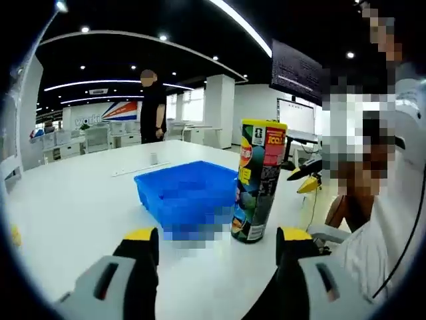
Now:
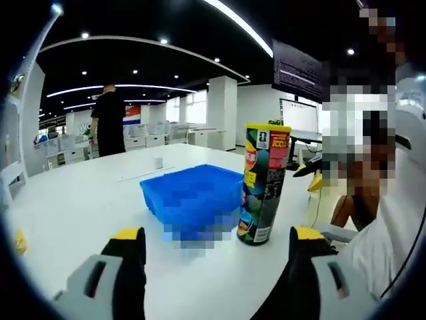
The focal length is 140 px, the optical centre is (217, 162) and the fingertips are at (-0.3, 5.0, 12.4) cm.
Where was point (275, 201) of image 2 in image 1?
[269, 198]
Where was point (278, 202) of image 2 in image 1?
[272, 200]
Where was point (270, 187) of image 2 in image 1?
[264, 184]
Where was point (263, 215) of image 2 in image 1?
[257, 213]
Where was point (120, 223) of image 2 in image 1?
[114, 219]
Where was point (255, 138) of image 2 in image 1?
[250, 134]
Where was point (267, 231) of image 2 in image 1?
[261, 229]
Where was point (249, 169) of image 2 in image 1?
[244, 165]
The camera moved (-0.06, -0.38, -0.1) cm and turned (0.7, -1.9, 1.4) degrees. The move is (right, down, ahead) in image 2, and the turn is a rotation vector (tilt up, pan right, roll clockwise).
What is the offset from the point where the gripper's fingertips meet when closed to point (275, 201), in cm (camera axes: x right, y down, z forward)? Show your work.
In image 1: (269, 198)
Lens distortion: small
Without the rotation = (269, 198) rotated by (-0.7, 1.9, -1.4) degrees = (275, 199)
Parallax in y = 199 - 201 = -2 px, too small to triangulate
Depth ≈ 20.1 cm
Right of the camera ≈ 9.0 cm
Down from the camera ≈ 6.0 cm
Offset = (right, down, depth) - fingertips = (9.0, 6.0, 20.1) - (-0.3, 5.0, 12.4) = (9.3, 1.0, 7.7) cm
Between the fingers? no
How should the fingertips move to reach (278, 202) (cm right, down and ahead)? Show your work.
In image 1: (272, 200)
Lens distortion: small
Without the rotation = (272, 200) rotated by (-0.7, 1.9, -1.4) degrees = (279, 201)
Parallax in x = 279 - 278 = 1 px, too small to triangulate
Depth ≈ 20.9 cm
Right of the camera ≈ 10.0 cm
Down from the camera ≈ 6.6 cm
Offset = (right, down, depth) - fingertips = (10.0, 6.6, 20.9) - (-0.3, 5.0, 12.4) = (10.3, 1.6, 8.5) cm
Between the fingers? no
